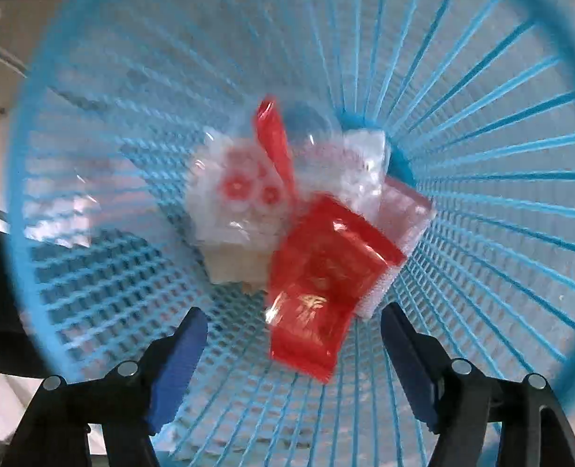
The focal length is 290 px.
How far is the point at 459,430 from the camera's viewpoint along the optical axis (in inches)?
2.02

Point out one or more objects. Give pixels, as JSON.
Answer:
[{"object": "red wrapper", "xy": [322, 285]}, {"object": "blue basket", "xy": [531, 83]}, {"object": "red strip", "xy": [275, 144]}]

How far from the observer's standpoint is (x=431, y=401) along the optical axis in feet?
0.232

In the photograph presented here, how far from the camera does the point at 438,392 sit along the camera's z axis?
71 mm

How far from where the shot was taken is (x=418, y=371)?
8.3 centimetres
